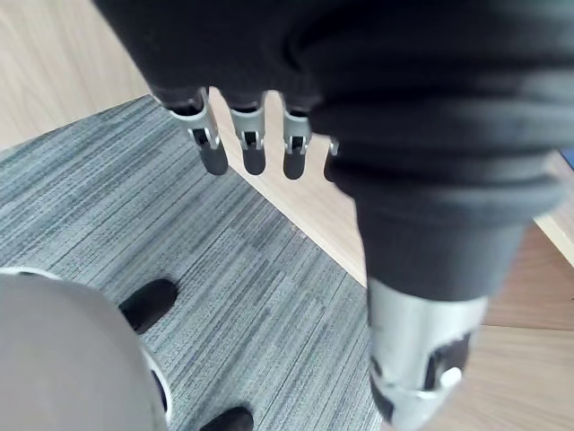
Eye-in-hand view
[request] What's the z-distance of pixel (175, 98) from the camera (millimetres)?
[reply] ~98 millimetres.
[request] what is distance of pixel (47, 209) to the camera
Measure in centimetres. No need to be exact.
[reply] ~49 centimetres.
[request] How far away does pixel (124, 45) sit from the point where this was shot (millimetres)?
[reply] ~69 millimetres.
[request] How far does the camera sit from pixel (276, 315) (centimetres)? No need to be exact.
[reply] ~62 centimetres.
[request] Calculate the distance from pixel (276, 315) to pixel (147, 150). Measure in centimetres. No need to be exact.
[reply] ~46 centimetres.
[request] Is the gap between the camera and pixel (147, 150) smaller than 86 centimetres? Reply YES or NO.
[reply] YES.
